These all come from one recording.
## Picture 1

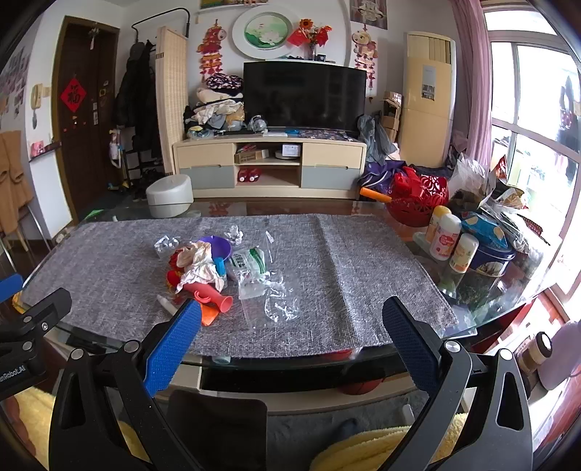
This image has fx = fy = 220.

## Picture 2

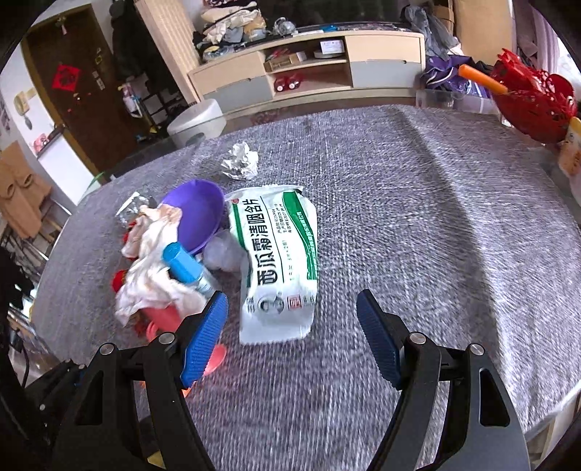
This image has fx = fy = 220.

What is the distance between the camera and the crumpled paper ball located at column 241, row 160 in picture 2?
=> 8.5 inches
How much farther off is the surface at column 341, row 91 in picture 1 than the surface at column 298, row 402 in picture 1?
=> 46.6 inches
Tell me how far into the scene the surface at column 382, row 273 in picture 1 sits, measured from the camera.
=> 16.2 inches
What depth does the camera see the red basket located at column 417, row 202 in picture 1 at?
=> 20.0 inches
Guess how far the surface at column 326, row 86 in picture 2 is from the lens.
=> 46.0 inches
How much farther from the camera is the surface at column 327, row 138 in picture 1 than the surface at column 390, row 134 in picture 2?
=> 51.4 inches
